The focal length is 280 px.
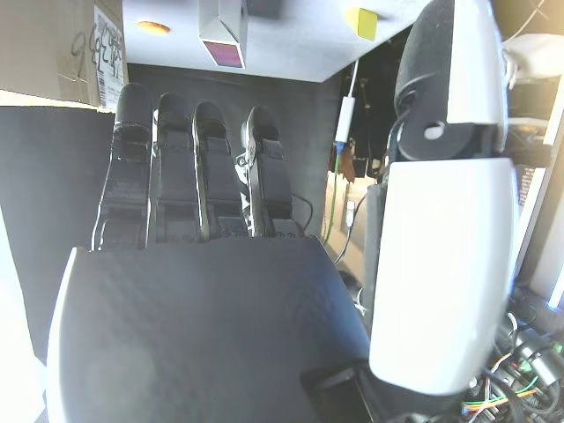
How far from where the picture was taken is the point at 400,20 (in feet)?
1.03

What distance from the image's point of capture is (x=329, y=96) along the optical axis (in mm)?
804

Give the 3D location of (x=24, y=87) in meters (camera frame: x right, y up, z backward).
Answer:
(-0.159, 0.086, -0.161)

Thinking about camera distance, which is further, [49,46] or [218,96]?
[218,96]

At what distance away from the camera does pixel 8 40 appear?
14.8 centimetres

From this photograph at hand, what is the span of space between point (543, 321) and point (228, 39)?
0.44 meters

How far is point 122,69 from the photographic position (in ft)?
1.01

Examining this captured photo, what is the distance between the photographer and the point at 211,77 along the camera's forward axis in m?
0.71

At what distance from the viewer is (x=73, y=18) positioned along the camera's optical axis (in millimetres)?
204

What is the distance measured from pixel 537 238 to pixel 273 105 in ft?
2.16

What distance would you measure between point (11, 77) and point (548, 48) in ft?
3.40

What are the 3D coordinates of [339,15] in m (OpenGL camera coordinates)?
(0.067, 0.250, -0.321)

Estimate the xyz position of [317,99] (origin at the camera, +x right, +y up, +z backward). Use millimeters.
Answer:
(99, 367, -799)

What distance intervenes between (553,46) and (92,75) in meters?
0.98

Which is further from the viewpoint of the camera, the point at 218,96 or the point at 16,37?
the point at 218,96

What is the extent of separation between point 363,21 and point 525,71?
2.683 feet

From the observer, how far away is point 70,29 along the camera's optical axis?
201 mm

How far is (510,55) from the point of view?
73.4 cm

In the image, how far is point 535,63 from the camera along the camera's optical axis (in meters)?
0.73

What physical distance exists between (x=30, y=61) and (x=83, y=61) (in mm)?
65
